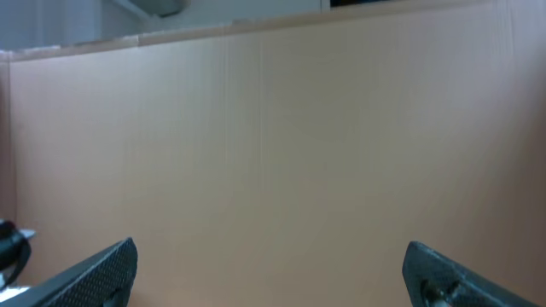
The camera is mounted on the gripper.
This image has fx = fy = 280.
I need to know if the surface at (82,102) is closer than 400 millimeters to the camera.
No
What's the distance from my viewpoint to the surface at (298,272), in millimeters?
Along the camera's viewing axis, the surface at (298,272) is 656 millimeters out.
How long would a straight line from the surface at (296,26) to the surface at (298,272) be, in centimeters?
Measured point to point, the surface at (296,26) and the surface at (298,272) are 59.2 centimeters apart.
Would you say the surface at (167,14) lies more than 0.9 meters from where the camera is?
Yes
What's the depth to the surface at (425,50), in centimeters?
In camera coordinates, the surface at (425,50) has a depth of 59.9 centimeters.
